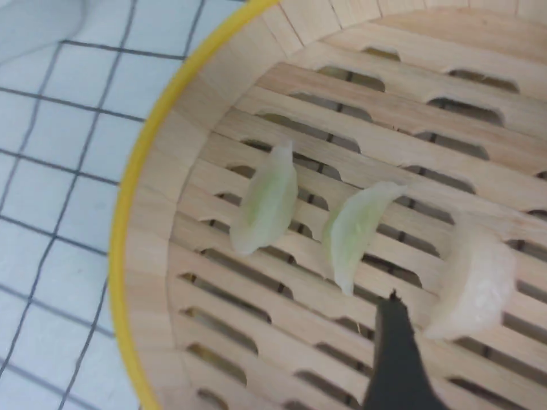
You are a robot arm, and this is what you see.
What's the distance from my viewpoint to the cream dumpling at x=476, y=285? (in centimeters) About 19.7 cm.
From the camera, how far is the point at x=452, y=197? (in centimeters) About 21.2 cm.
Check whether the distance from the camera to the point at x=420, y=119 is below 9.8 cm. No.
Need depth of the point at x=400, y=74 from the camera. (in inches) About 9.2 in.
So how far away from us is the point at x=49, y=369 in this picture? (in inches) About 11.3 in.
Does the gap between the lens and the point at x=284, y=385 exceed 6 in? Yes.
